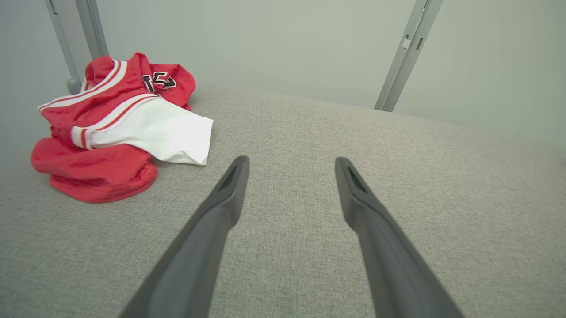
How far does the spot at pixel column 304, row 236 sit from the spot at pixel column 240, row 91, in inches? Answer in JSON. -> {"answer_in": 13.2}
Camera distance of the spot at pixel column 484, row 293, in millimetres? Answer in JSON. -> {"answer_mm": 171}
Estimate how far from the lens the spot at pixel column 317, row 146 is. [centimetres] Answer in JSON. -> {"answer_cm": 29.6}
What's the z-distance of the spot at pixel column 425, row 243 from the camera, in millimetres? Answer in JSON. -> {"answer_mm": 199}
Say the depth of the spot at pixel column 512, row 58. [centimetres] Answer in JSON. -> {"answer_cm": 63.9}
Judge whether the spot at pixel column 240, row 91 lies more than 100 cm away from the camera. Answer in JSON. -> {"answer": false}
